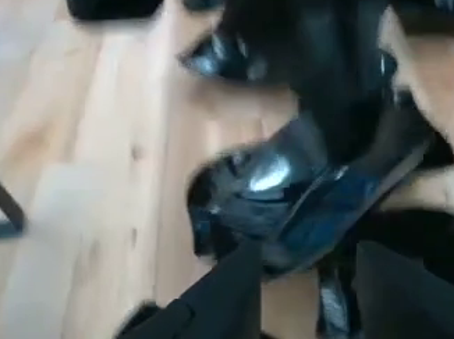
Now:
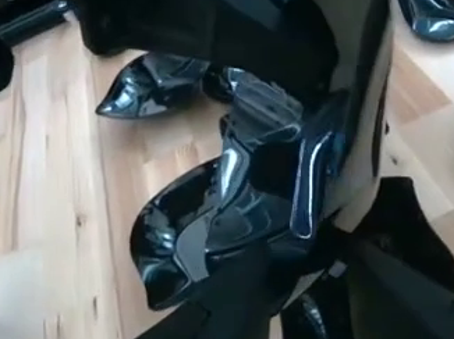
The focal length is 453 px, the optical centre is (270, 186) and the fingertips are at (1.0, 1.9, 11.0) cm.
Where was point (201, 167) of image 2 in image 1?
[264, 144]
